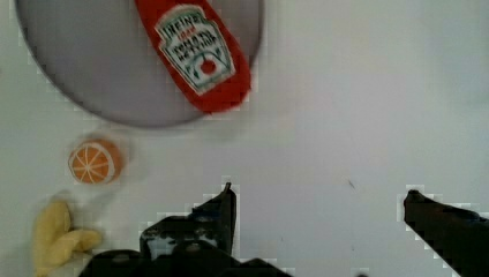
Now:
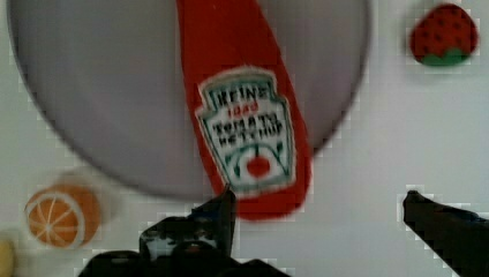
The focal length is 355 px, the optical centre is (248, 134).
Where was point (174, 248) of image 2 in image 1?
on the gripper
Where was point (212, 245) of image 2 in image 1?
on the gripper
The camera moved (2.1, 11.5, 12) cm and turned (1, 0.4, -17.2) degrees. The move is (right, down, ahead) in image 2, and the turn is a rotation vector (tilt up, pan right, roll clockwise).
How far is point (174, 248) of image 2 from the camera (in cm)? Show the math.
Match in image 1: it moves with the camera, so can't triangulate
Estimated depth ≈ 10.4 cm
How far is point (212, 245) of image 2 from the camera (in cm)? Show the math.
Match in image 1: it moves with the camera, so can't triangulate
Estimated depth ≈ 10.4 cm
